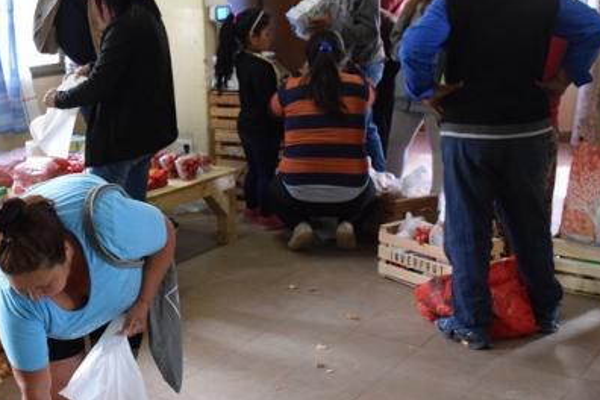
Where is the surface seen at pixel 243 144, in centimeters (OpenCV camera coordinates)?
(-35, -34, 625)

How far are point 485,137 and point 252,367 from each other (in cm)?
130

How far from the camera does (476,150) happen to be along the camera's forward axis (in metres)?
4.10

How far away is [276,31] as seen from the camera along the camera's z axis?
8324mm

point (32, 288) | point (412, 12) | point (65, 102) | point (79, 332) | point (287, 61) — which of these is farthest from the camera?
point (287, 61)

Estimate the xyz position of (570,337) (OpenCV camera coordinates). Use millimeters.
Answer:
(1139, 584, 4360)

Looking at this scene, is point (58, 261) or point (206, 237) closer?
point (58, 261)

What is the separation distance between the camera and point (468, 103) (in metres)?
4.10

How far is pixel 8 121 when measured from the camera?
5.79 metres

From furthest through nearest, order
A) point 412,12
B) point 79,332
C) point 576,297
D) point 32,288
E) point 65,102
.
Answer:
point 412,12
point 576,297
point 65,102
point 79,332
point 32,288

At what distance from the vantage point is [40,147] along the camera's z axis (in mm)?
4806

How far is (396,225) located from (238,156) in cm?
165

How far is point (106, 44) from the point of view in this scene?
147 inches

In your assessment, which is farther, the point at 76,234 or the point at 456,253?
the point at 456,253

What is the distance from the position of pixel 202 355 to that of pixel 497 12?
70.2 inches

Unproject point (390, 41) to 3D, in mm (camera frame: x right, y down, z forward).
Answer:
(552, -979, 6410)

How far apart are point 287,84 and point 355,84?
39 centimetres

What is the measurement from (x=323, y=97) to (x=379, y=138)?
1167mm

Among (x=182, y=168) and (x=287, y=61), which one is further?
(x=287, y=61)

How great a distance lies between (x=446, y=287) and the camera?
4513 mm

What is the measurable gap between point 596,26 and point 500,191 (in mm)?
725

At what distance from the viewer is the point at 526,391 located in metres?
3.80

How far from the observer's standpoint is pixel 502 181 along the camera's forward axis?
416 centimetres
